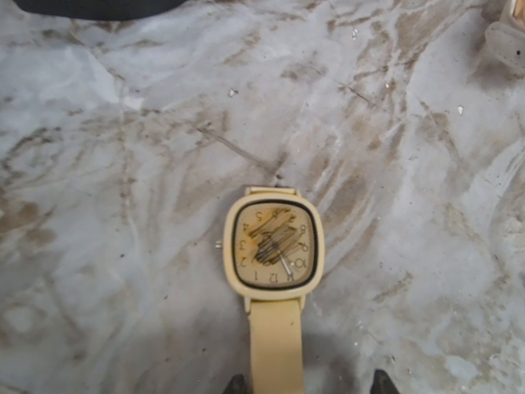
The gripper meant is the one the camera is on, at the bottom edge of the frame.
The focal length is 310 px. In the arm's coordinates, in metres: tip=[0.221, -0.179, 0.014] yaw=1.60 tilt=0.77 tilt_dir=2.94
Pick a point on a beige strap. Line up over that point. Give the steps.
Beige strap: pixel (277, 358)
Spot straight below the gripper: (304, 389)
Error right in the image ~ -0.010 m
Error up in the image ~ 0.010 m
Image right, in the arm's axes = (cos(yaw), sin(yaw)) = (cos(1.60), sin(1.60)) = (-0.029, 1.000)
Image up, in the arm's axes = (-sin(yaw), cos(yaw)) = (-1.000, -0.029)
Move = error right * image right + error up * image up = -0.010 * (-0.029, 1.000) + 0.010 * (-1.000, -0.029) = (-0.010, -0.010) m
Target = tip + move = (0.221, -0.179) + (-0.010, -0.010) = (0.211, -0.189) m
Length of the move = sqrt((-0.010)**2 + (-0.010)**2) = 0.014 m
Lined up already (within 0.02 m)? 0.014 < 0.02, so yes
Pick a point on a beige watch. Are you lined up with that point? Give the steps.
Beige watch: pixel (273, 244)
Spot straight below the gripper: (304, 389)
Error right in the image ~ -0.011 m
Error up in the image ~ 0.041 m
Image right, in the arm's axes = (cos(yaw), sin(yaw)) = (cos(1.60), sin(1.60)) = (-0.029, 1.000)
Image up, in the arm's axes = (-sin(yaw), cos(yaw)) = (-1.000, -0.029)
Move = error right * image right + error up * image up = -0.011 * (-0.029, 1.000) + 0.041 * (-1.000, -0.029) = (-0.041, -0.012) m
Target = tip + move = (0.221, -0.179) + (-0.041, -0.012) = (0.180, -0.191) m
Length of the move = sqrt((-0.041)**2 + (-0.012)**2) = 0.043 m
Lined up (within 0.02 m)? 0.043 >= 0.02, so no
